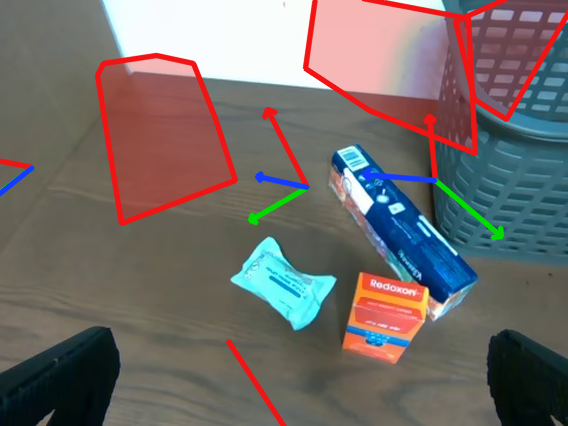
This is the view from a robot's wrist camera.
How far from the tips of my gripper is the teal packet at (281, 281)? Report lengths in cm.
From the fingertips, the distance to the teal packet at (281, 281) comes to 40.4 centimetres.
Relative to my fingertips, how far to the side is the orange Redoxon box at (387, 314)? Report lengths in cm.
For the fingers to line up with the orange Redoxon box at (387, 314), the hand should shift 8.3 centimetres right.
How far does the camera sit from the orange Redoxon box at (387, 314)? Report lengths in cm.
The estimated depth of the orange Redoxon box at (387, 314) from the camera is 36.6 centimetres.
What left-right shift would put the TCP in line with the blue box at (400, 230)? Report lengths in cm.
Laterally, the blue box at (400, 230) lies away from the gripper tips by 12.9 centimetres right.
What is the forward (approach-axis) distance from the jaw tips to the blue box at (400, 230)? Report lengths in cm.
The approach-axis offset between the TCP and the blue box at (400, 230) is 36.7 centimetres.
